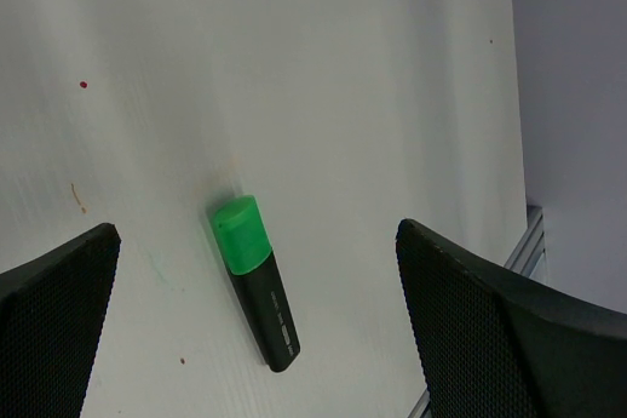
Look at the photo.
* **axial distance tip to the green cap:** 5 cm
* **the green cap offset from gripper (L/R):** 1 cm left
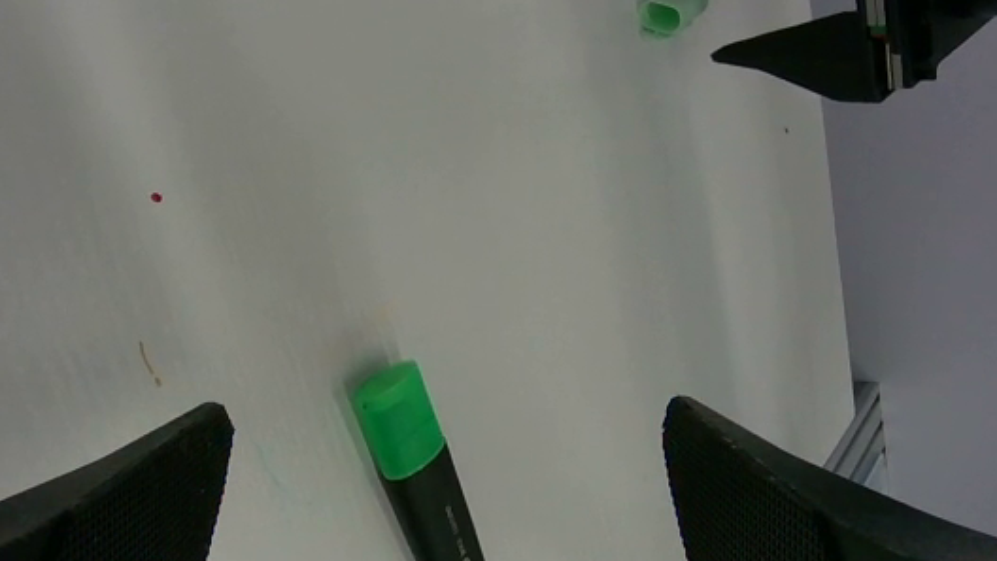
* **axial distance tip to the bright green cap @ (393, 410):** 5 cm
